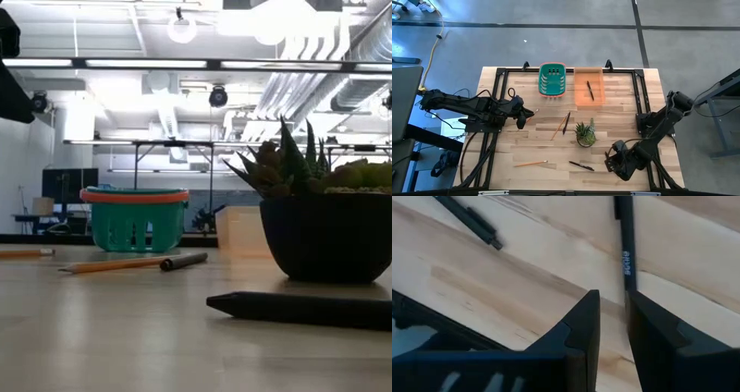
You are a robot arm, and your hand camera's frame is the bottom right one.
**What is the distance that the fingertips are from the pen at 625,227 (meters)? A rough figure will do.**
approx. 0.08 m

